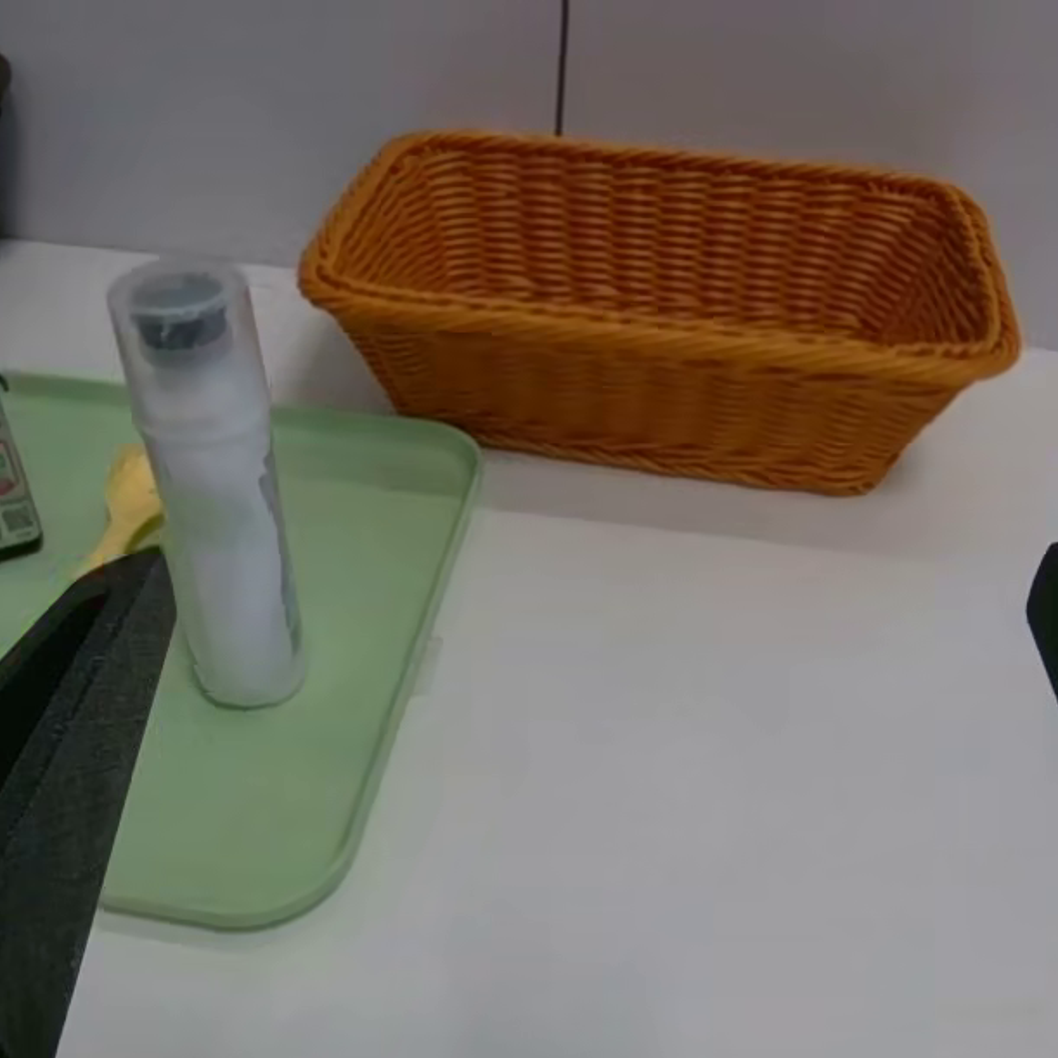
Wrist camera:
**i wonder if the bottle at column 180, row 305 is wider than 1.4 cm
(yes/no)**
yes

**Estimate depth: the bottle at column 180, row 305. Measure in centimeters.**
30

